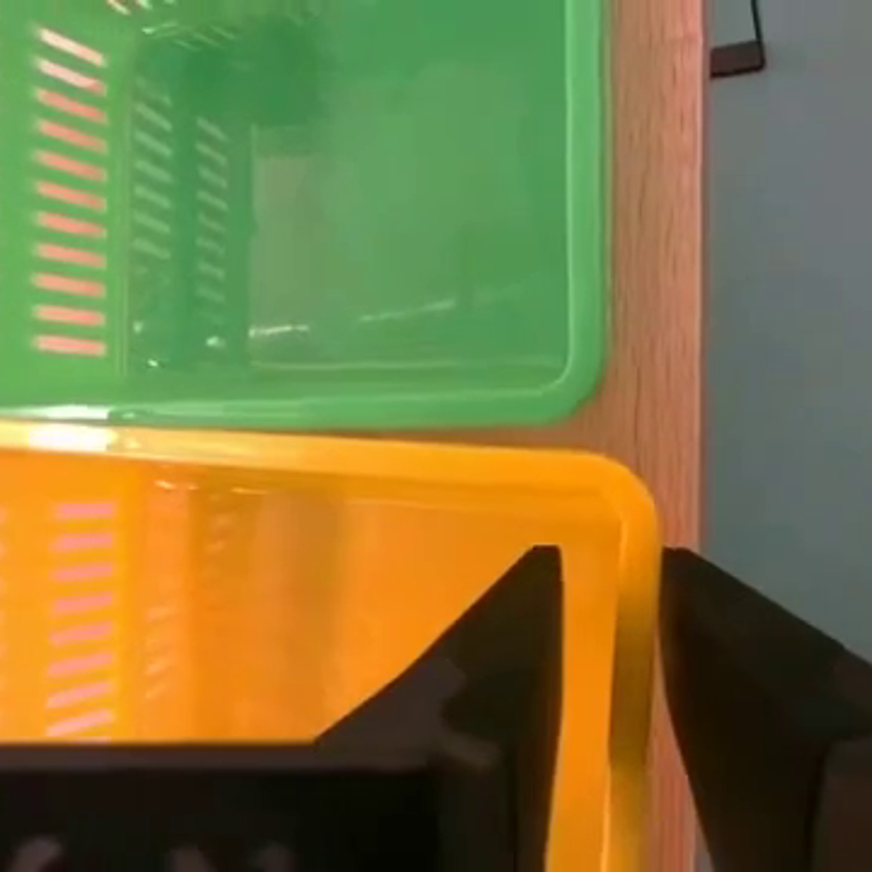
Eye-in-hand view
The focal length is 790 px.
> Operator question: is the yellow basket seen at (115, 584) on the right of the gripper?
No
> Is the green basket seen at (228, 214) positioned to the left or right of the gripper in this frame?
Left
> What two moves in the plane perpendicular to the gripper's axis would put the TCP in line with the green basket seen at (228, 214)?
Left 9.8 cm / up 4.1 cm
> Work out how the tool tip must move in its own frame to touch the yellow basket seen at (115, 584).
Left 12.2 cm / down 5.0 cm / forward 8.4 cm
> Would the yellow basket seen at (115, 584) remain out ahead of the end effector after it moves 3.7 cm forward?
Yes
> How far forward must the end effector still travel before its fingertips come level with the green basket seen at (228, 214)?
Approx. 13.2 cm
